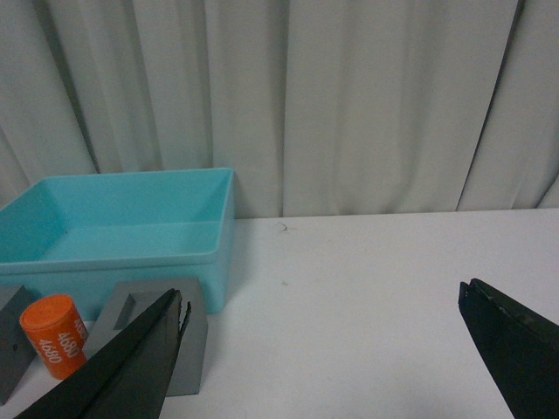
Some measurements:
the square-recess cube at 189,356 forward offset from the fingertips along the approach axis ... 14.0 cm
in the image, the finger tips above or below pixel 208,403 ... Above
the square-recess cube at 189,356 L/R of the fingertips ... Left
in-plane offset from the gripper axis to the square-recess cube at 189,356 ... Left by 9.4 cm / down by 21.2 cm
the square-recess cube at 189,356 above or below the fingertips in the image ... Below
